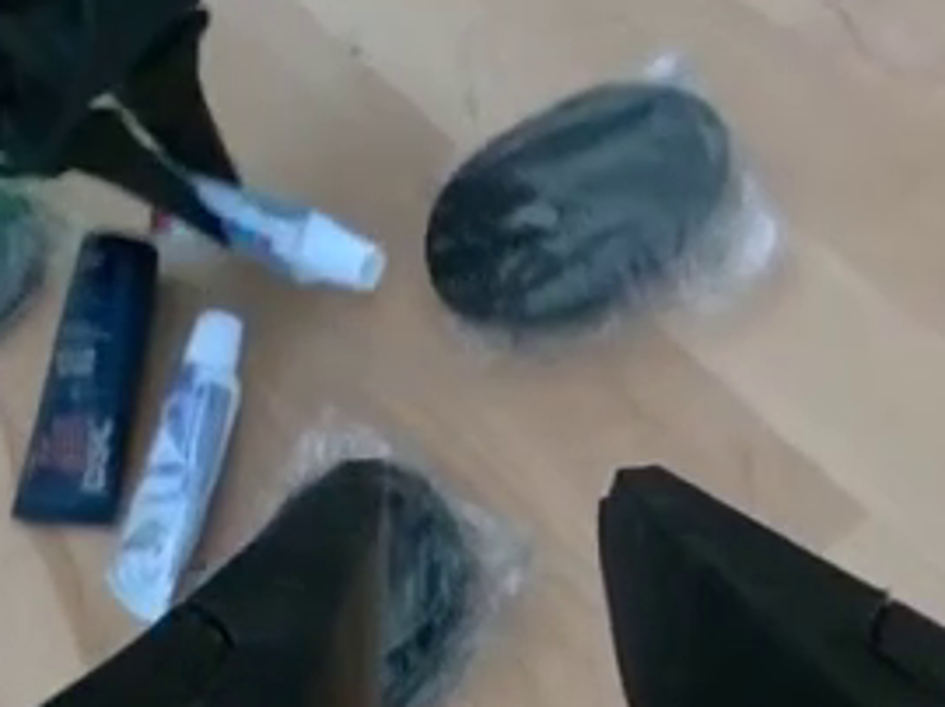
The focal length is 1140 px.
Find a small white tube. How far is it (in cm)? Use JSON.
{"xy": [190, 432], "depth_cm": 35.0}
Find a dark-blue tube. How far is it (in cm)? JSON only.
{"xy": [82, 432], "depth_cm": 38.2}
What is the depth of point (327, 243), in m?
0.365
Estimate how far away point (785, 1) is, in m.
0.354
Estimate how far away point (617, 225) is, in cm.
32.6
